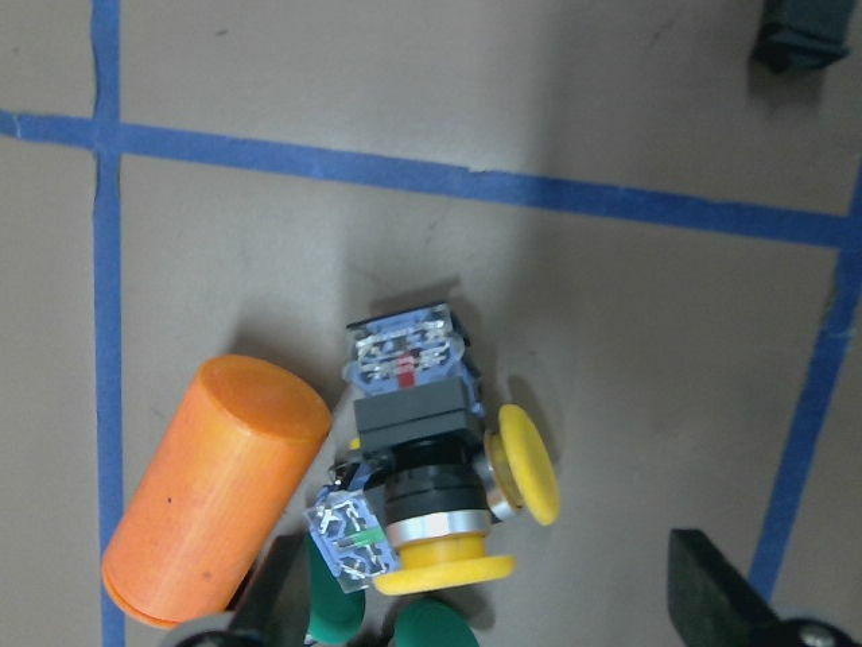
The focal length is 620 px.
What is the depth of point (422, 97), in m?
0.195
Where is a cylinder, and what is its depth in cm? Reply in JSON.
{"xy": [247, 432], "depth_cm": 18.3}
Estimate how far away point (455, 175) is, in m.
0.200
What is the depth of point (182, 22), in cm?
19.7
